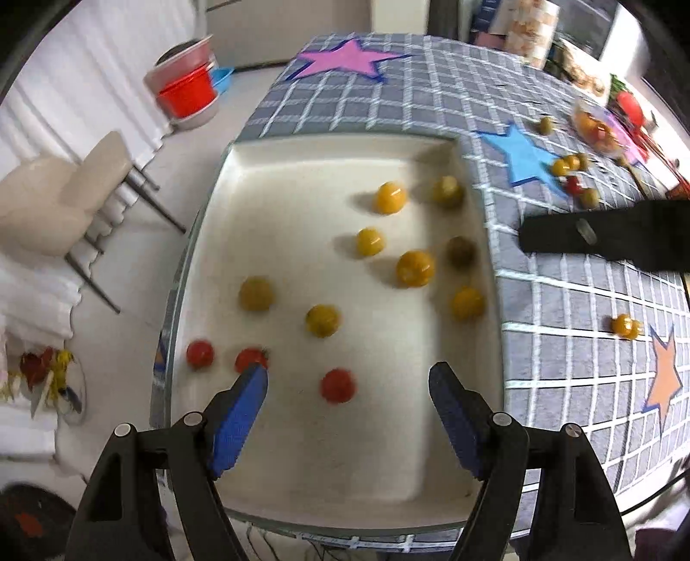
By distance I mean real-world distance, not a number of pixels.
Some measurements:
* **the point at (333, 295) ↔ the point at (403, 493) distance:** 146 millimetres
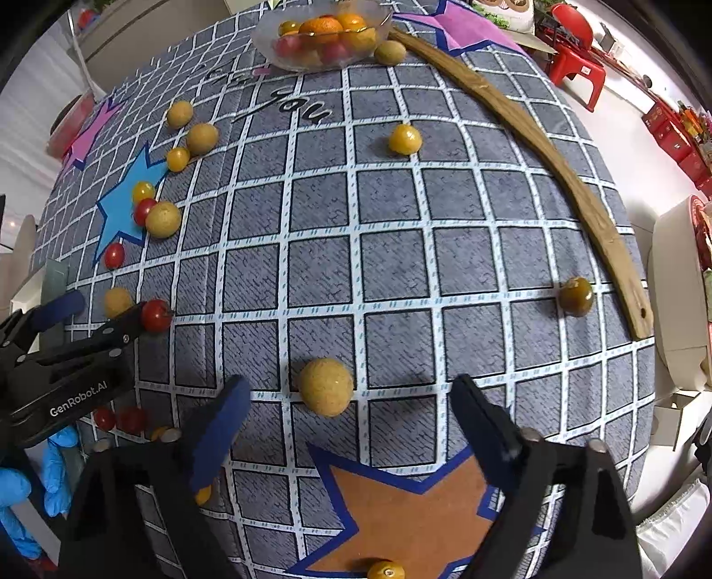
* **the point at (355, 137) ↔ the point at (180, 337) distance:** 169 millimetres
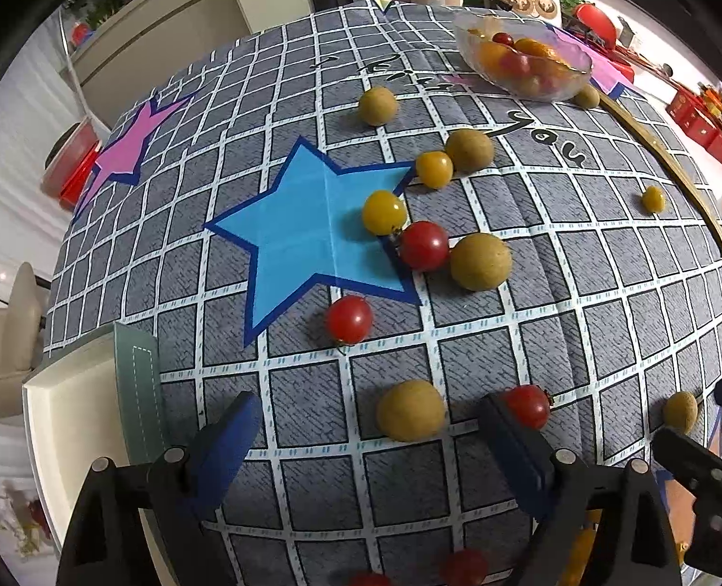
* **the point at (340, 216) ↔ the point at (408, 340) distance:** 74 millimetres
